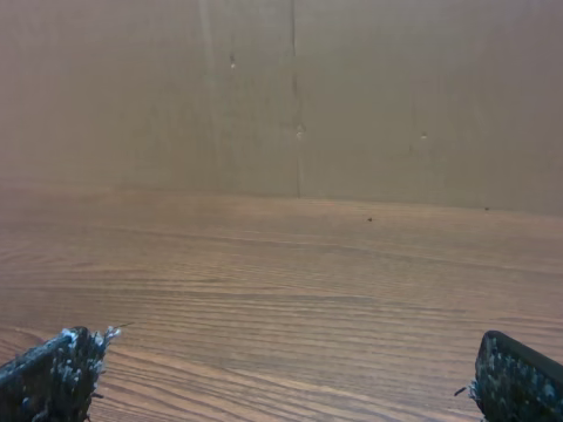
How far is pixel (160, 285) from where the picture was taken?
around 0.448 metres
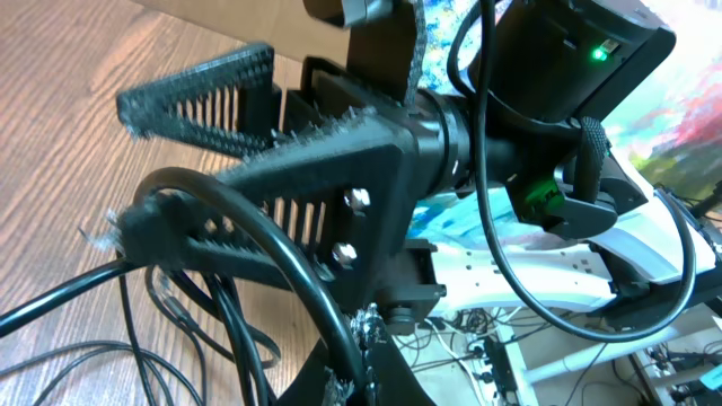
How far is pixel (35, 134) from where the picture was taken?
around 0.441 metres
